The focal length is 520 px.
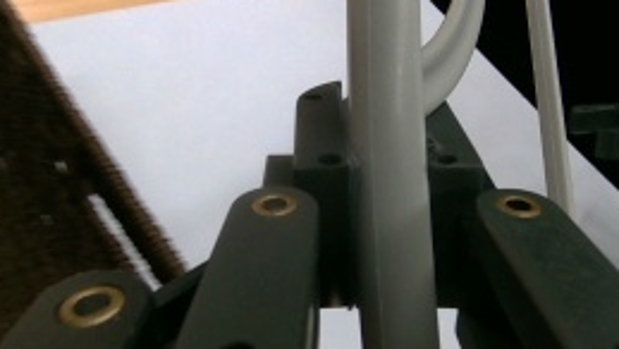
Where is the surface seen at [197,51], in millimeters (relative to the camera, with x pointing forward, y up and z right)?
(451, 106, -96)

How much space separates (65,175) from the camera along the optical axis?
26.5cm

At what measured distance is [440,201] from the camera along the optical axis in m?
0.088

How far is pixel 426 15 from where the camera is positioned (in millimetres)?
658

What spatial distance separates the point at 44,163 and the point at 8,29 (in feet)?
0.226

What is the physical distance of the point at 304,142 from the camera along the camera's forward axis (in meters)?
0.098

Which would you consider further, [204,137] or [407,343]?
[204,137]

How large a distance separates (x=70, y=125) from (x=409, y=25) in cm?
19.7

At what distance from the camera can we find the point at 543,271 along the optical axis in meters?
0.065

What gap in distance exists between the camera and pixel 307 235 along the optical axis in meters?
0.074

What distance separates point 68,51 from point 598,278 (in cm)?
41.0

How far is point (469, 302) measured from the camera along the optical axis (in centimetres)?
8.6

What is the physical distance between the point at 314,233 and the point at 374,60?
0.028 metres

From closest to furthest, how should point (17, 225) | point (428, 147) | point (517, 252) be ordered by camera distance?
1. point (517, 252)
2. point (428, 147)
3. point (17, 225)

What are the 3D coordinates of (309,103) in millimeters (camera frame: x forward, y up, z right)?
(118, 16, 0)

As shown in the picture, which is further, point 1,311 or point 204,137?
point 204,137

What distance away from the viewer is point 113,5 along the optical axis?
47.2 cm

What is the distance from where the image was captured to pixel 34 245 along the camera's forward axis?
0.304 metres

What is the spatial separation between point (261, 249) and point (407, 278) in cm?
2.2

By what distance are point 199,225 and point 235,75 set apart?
0.156 meters

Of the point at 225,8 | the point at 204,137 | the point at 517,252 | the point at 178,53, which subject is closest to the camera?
the point at 517,252

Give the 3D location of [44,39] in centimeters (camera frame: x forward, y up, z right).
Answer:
(39.3, 10.0, -19.5)

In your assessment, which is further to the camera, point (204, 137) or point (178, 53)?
point (178, 53)
